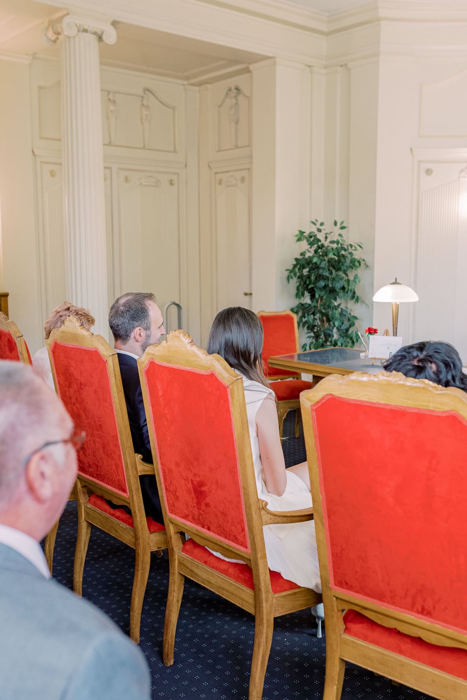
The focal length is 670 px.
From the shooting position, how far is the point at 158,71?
7.45 m

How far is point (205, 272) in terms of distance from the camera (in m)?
8.16

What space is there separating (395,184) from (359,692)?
5509 millimetres

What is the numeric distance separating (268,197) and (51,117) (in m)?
2.36

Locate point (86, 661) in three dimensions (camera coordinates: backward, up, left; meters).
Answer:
(-0.67, -0.31, 0.15)

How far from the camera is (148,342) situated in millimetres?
3039

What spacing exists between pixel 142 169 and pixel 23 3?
269 centimetres

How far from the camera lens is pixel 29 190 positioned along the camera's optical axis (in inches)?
268

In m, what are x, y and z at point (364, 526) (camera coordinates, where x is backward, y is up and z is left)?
(-1.72, -0.45, -0.34)

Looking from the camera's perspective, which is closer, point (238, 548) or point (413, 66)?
point (238, 548)

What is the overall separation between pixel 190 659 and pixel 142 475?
0.70 metres

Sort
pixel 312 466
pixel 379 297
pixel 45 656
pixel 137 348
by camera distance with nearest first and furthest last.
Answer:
1. pixel 45 656
2. pixel 312 466
3. pixel 137 348
4. pixel 379 297

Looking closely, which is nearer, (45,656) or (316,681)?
(45,656)

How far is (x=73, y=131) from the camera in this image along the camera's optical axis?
216 inches

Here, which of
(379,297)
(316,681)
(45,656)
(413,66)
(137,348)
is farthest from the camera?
(413,66)

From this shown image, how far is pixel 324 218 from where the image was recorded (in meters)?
7.33

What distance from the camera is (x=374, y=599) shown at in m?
1.75

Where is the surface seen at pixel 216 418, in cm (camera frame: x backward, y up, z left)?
(-204, -21, 5)

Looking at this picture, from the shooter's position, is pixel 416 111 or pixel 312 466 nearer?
pixel 312 466

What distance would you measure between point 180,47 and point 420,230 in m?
2.98

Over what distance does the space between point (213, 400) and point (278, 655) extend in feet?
3.56

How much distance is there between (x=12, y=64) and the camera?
21.3 feet

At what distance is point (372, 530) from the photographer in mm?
1706
